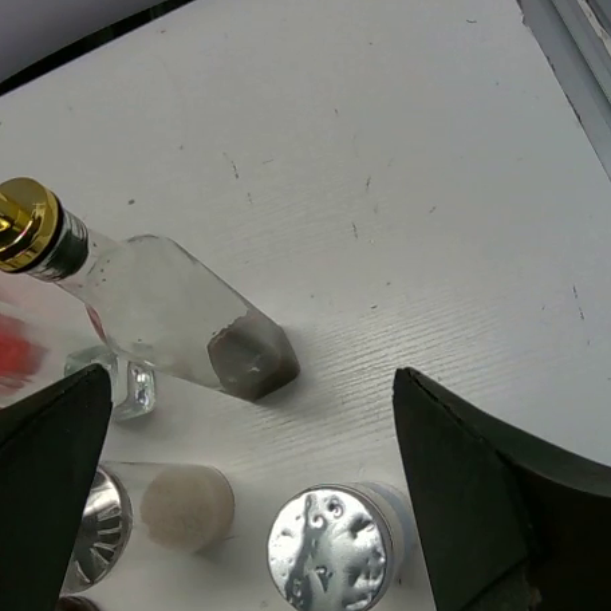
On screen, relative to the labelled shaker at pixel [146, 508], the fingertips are higher.
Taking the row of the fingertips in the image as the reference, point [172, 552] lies below it.
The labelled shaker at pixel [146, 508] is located 7.2 in from the end effector's fingertips.
